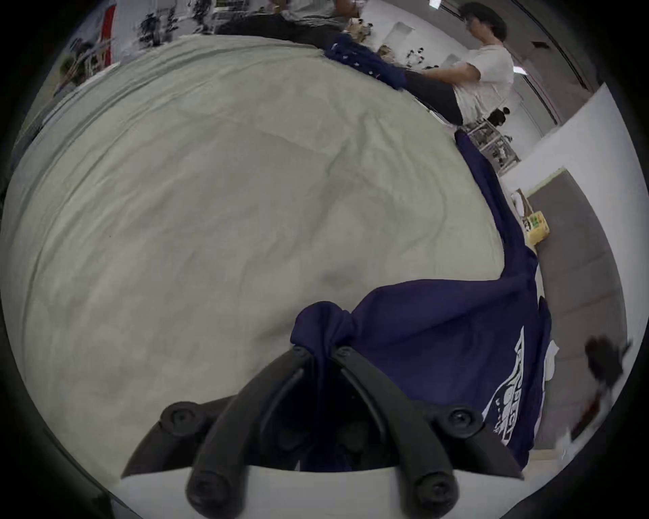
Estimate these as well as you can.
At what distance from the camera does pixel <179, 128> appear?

11.9 cm

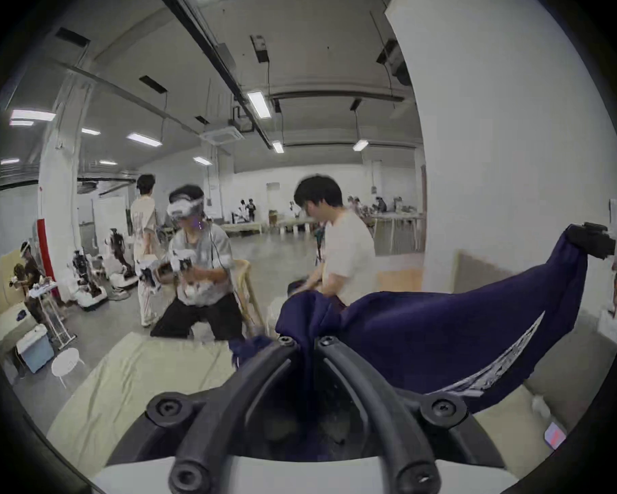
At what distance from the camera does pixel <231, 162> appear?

775.4 cm

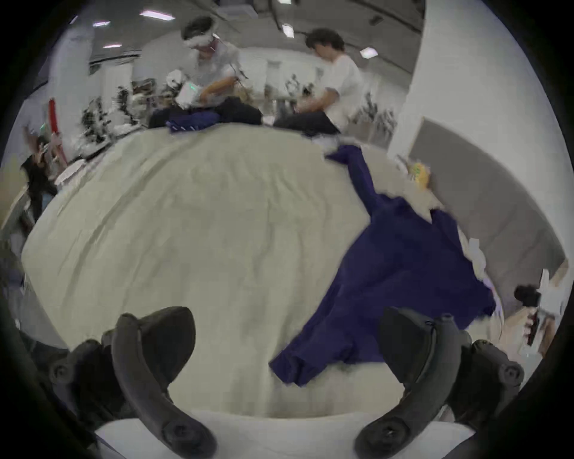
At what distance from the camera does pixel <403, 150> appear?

110.7 cm

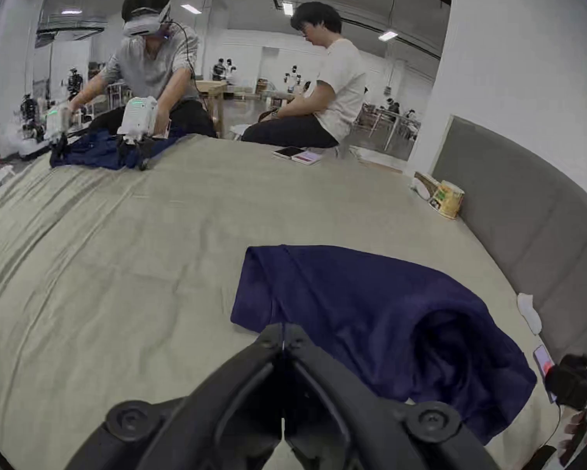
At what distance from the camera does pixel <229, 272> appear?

32.4 cm

